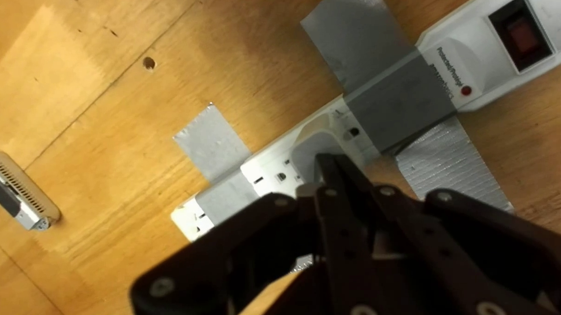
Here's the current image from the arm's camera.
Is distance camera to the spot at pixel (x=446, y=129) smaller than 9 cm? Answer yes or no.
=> No
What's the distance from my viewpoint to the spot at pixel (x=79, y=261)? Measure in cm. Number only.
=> 35.7
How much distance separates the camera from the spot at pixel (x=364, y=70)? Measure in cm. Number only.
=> 21.8
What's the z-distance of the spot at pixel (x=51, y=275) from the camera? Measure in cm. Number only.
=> 37.8
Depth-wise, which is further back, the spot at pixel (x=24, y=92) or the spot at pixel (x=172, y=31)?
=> spot at pixel (x=24, y=92)
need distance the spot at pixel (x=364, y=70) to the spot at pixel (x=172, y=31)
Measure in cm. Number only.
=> 13.8
